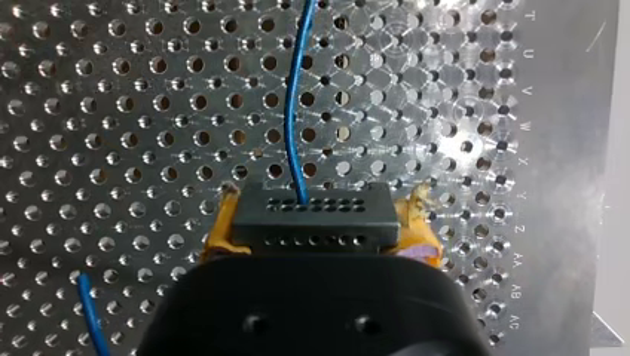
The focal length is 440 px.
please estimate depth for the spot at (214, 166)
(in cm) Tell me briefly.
The range from the camera to the spot at (214, 166) is 25.4 cm.
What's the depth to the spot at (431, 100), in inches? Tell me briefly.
The spot at (431, 100) is at a depth of 9.8 in.
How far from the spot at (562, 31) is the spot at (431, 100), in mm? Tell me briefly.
Going straight from the spot at (431, 100) to the spot at (562, 31) covers 79 mm.
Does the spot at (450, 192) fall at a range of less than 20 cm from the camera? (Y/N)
N.
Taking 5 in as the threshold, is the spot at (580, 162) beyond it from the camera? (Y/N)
Y.
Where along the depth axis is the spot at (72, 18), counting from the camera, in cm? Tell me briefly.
The distance between the lens and the spot at (72, 18) is 23.8 cm.
